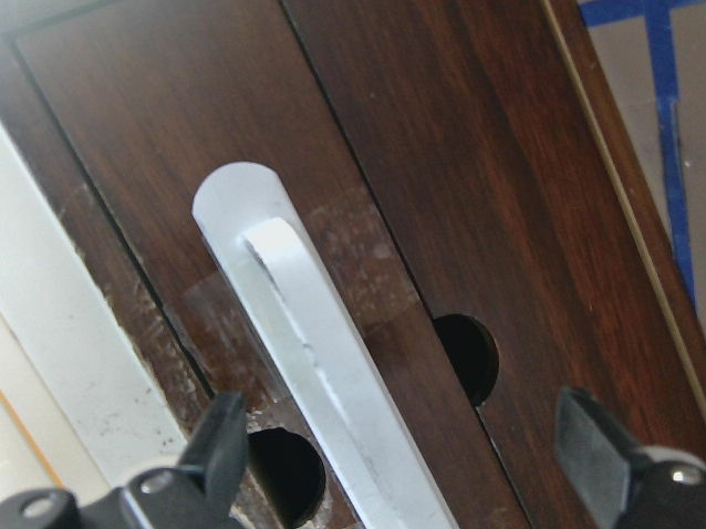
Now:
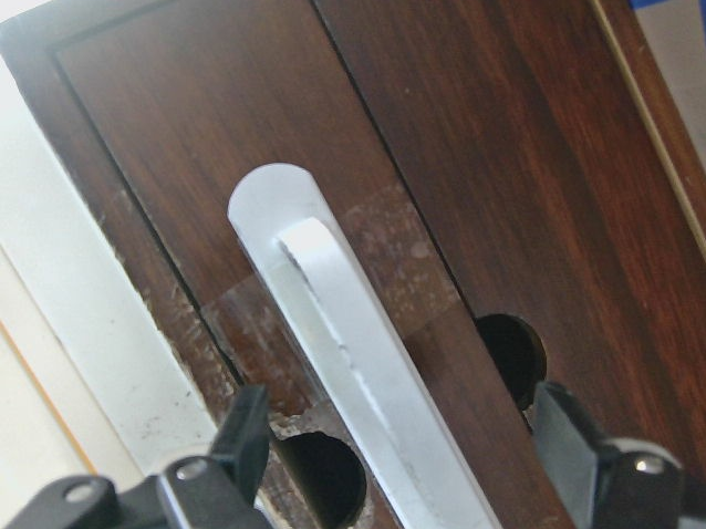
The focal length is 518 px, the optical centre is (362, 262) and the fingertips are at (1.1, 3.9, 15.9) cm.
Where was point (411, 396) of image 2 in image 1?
[372, 394]
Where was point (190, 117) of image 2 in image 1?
[155, 112]
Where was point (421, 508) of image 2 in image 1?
[378, 501]
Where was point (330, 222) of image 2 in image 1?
[295, 222]
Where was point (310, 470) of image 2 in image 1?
[269, 465]
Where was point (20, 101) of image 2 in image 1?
out of view
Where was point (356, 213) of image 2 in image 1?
[321, 213]
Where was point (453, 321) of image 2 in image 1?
[412, 320]
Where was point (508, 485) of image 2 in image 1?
[461, 478]
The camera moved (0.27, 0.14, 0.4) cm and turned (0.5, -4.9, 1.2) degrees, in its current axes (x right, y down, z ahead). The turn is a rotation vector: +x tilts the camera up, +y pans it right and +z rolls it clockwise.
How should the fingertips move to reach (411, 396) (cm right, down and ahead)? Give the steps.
Match in image 1: (372, 394)
Lens distortion: small
With the camera's turn undone = (372, 394) rotated by (-0.5, 4.9, -1.2) degrees = (419, 399)
Disparity in x = 419 - 411 = 8 px, too small to triangulate
Depth by eye ~ 14.3 cm
Right of the camera = (x - centre x) * depth / focal length = (411 - 362) * 14.3 / 518 = 1.4 cm
Down from the camera = (y - centre y) * depth / focal length = (396 - 262) * 14.3 / 518 = 3.7 cm
From the fingertips = (right, down, depth) - fingertips = (1.4, 3.7, 14.3) - (1.1, 3.9, 15.9) = (0.3, -0.2, -1.6) cm
Between the fingers? yes
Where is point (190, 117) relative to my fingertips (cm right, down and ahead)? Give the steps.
Match in image 1: (155, 112)
Lens distortion: small
With the camera's turn undone = (155, 112) rotated by (-0.5, 4.9, -1.2) degrees = (202, 125)
Disparity in x = 202 - 190 = 12 px
Pixels from centre = 202 - 362 = -160 px
Depth = (focal length * move right - pixels from centre * move ahead) / disparity = (518 * 0.27 - (-160) * 0.4) / 12 = (139.86 - (-64)) / 12 = 203.86 / 12 = 17.0 cm
Right of the camera = (x - centre x) * depth / focal length = (190 - 362) * 17.0 / 518 = -5.6 cm
Down from the camera = (y - centre y) * depth / focal length = (117 - 262) * 17.0 / 518 = -4.8 cm
From the fingertips = (right, down, depth) - fingertips = (-5.6, -4.8, 17.0) - (1.1, 3.9, 15.9) = (-6.7, -8.7, 1.1) cm
Between the fingers? no
